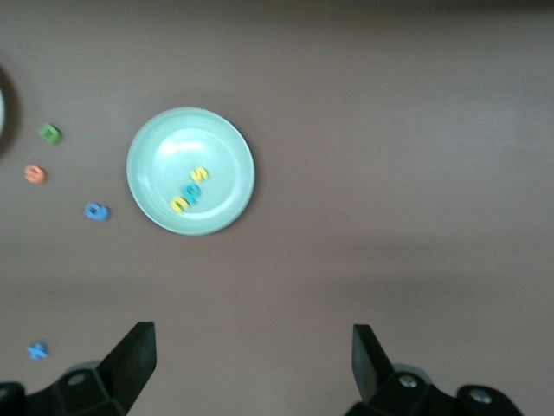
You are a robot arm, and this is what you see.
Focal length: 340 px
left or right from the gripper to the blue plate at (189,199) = left
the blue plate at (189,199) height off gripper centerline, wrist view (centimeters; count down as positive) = -3.0
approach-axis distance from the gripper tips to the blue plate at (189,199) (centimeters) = 39.7
